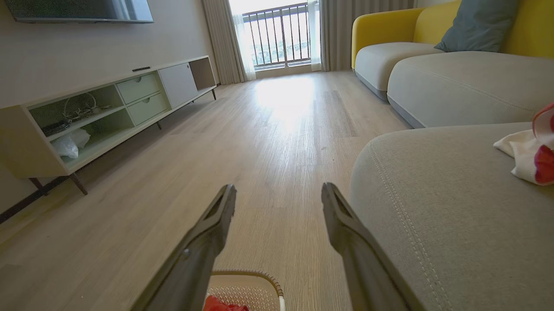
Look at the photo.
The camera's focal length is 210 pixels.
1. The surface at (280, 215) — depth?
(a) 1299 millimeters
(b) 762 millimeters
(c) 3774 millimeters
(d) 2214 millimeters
b
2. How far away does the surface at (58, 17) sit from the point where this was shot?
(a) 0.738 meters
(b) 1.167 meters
b
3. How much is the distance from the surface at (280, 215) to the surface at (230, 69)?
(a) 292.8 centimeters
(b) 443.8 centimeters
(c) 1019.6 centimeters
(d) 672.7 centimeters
a
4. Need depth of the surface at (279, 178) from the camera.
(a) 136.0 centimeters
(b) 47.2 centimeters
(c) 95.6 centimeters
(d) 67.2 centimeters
c
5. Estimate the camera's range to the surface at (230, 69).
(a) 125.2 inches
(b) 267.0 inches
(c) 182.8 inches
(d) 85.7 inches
a
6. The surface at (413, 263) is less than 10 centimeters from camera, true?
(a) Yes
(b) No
b
